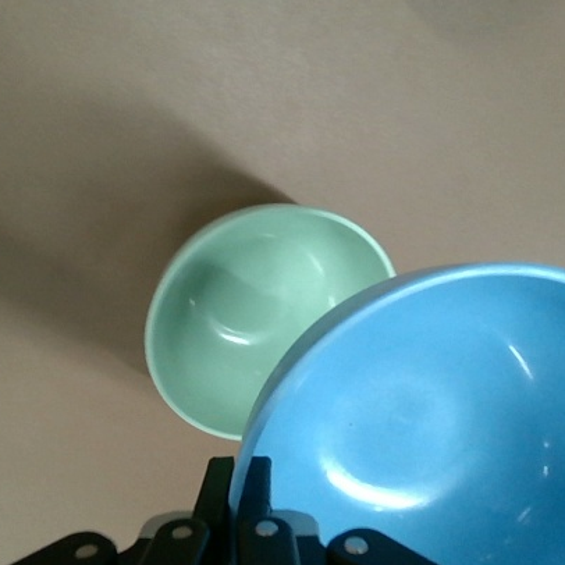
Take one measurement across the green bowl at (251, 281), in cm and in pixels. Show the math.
Physical size ≈ 12.1 cm
Opposite edges: (162, 394), (332, 213)
Apparent size = √((332 − 162)² + (394 − 213)²) = 248 px
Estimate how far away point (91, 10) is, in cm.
24.2
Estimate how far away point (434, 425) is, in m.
0.18
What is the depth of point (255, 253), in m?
0.30
